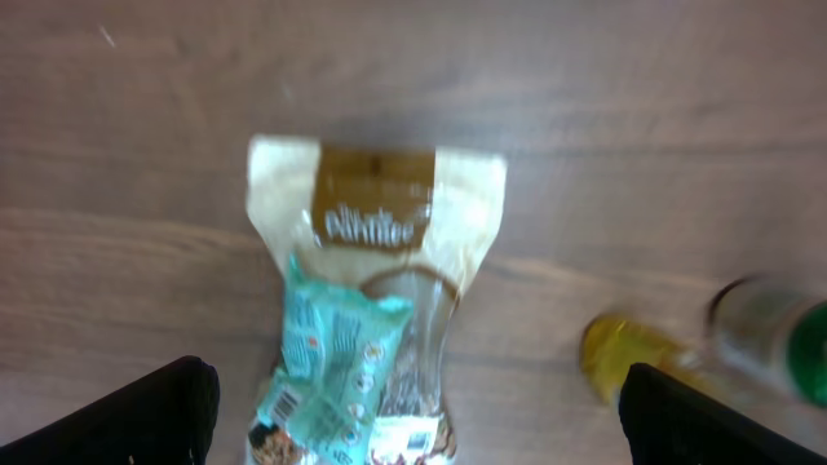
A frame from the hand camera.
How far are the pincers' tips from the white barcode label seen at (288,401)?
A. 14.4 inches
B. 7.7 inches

B. 7.7 inches

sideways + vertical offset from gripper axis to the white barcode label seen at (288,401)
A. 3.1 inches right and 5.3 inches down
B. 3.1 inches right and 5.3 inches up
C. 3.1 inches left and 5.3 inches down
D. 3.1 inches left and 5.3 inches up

C. 3.1 inches left and 5.3 inches down

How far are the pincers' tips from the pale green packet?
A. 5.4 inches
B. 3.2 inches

A. 5.4 inches

